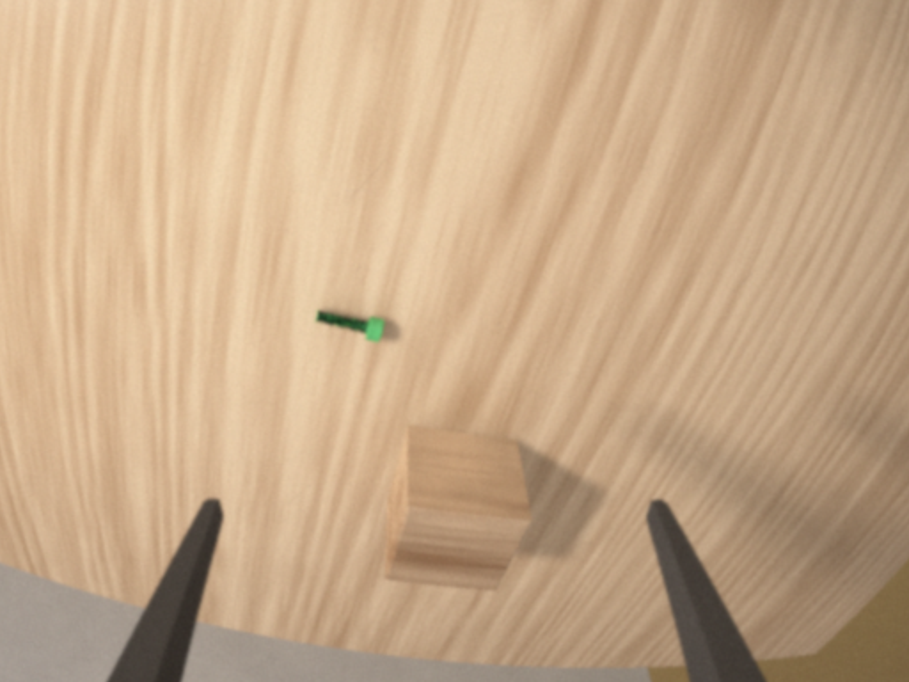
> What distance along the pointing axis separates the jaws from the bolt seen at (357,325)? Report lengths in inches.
Around 4.9 inches
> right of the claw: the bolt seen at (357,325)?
Nope
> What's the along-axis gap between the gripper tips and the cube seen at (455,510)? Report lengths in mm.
Around 85 millimeters
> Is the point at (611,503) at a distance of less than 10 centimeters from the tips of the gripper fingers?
Nope
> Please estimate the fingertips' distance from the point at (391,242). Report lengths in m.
Around 0.131 meters
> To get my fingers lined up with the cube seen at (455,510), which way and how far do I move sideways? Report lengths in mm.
10 millimeters right
